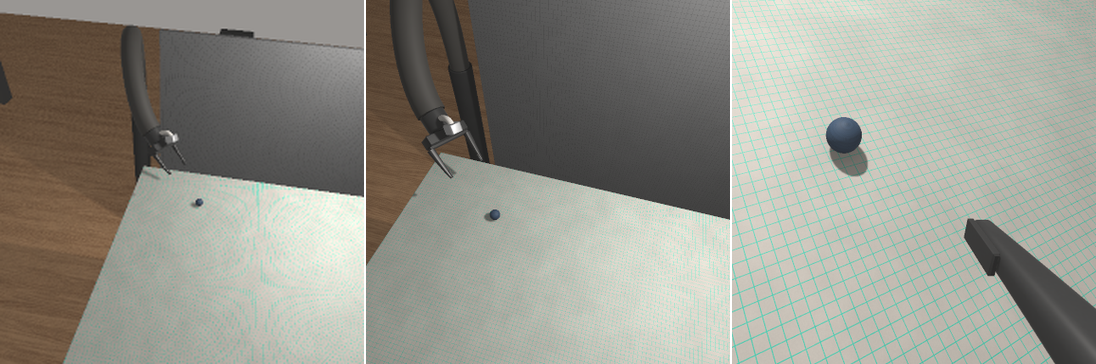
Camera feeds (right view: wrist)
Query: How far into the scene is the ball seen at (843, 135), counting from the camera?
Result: roughly 20.3 cm
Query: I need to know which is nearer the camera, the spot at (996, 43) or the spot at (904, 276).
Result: the spot at (904, 276)
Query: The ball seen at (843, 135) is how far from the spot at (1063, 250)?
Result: roughly 19.3 cm
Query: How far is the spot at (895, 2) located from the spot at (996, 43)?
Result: roughly 13.3 cm
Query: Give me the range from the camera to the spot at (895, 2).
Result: roughly 35.6 cm
